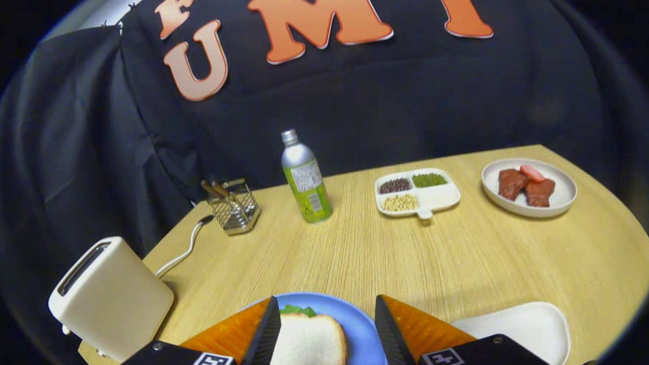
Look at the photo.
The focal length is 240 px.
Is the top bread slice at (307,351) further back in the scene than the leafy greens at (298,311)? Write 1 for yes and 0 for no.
0
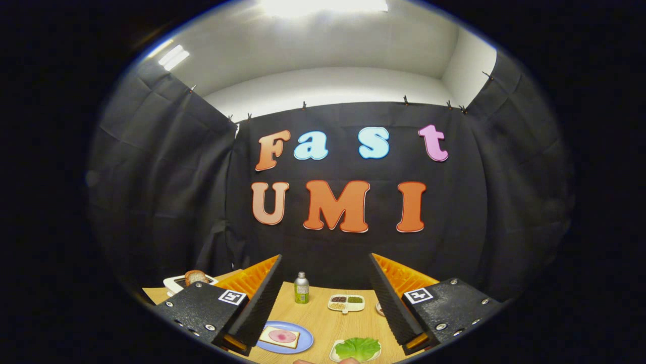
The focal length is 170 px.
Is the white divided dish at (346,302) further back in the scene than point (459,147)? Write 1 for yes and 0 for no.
0
